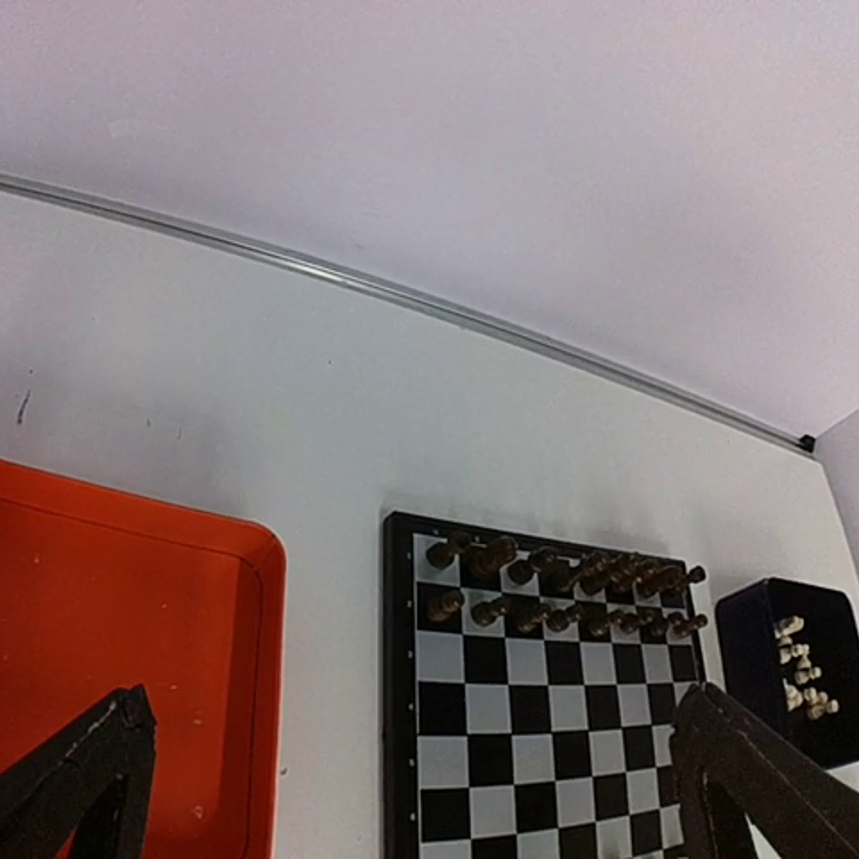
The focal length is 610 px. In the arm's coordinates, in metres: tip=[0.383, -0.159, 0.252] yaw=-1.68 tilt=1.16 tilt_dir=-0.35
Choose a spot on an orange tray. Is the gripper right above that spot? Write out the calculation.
Orange tray: at (56, 645)
Where the gripper would land: (193, 772)
Gap right in the image ≈ -0.082 m
Gap up in the image ≈ 0.051 m
Image right, in the arm's axes = (cos(yaw), sin(yaw)) = (cos(-1.68), sin(-1.68)) = (-0.109, -0.994)
Image up, in the arm's axes = (-sin(yaw), cos(yaw)) = (0.994, -0.109)
Move = gap right × image right + gap up × image up = -0.082 × (-0.109, -0.994) + 0.051 × (0.994, -0.109) = (0.060, 0.076) m
Target = tip + move = (0.383, -0.159) + (0.060, 0.076) = (0.443, -0.083) m
Length of the move = √(0.060² + 0.076²) = 0.097 m
Lined up (within 0.02 m)? 0.097 ≥ 0.02, so no
